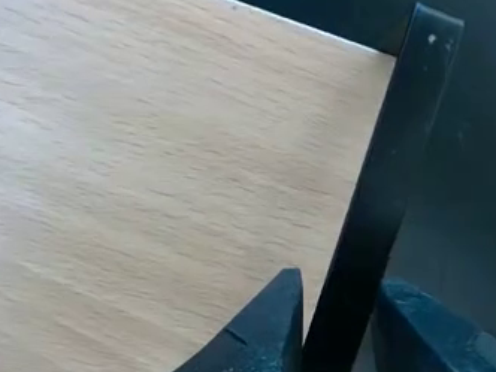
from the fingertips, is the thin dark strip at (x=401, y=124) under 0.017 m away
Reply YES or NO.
NO.

